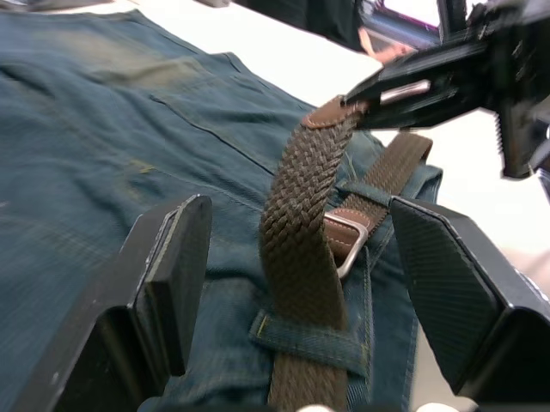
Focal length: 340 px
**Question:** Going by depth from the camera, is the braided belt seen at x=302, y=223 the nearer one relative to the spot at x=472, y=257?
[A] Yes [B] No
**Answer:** B

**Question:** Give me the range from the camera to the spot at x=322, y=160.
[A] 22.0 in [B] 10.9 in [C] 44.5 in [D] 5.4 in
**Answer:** D

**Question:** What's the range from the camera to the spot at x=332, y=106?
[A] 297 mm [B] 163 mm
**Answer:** B

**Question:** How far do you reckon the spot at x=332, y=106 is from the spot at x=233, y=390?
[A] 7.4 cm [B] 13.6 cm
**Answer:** B

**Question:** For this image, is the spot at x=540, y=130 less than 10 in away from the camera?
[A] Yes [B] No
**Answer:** A

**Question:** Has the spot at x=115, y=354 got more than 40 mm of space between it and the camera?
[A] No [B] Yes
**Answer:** B

